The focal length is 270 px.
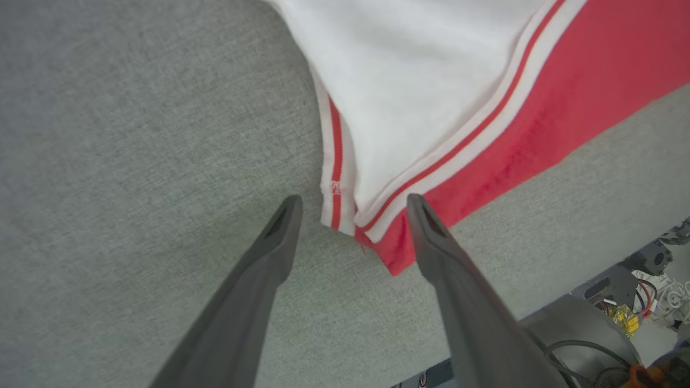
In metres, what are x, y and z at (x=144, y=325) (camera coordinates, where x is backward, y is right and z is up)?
(-0.120, -0.094, -0.067)

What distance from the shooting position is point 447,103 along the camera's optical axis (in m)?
0.114

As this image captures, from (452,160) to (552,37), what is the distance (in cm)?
7.1

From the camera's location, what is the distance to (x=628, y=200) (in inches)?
6.00

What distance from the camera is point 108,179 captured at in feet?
0.333

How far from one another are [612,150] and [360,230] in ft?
0.492

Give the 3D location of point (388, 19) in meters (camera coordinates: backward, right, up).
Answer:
(-0.098, 0.017, 0.063)

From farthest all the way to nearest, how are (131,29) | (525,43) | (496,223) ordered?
(496,223)
(525,43)
(131,29)

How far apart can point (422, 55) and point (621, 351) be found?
388 mm

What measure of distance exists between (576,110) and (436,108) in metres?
0.076

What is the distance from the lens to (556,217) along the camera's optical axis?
144 mm

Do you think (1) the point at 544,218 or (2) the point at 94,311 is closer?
(2) the point at 94,311

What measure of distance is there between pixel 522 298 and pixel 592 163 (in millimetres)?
88

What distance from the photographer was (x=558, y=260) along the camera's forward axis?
0.153 m

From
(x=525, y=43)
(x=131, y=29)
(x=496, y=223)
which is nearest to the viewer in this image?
(x=131, y=29)

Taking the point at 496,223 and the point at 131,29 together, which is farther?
the point at 496,223

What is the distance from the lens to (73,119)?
94 mm

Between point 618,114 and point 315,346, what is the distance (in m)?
0.203

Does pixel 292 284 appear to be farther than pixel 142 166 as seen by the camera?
Yes

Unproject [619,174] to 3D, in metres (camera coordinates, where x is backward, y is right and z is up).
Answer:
(-0.146, 0.161, 0.006)

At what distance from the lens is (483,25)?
0.107 meters

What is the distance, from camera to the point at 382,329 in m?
0.145

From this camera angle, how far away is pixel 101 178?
0.331 feet
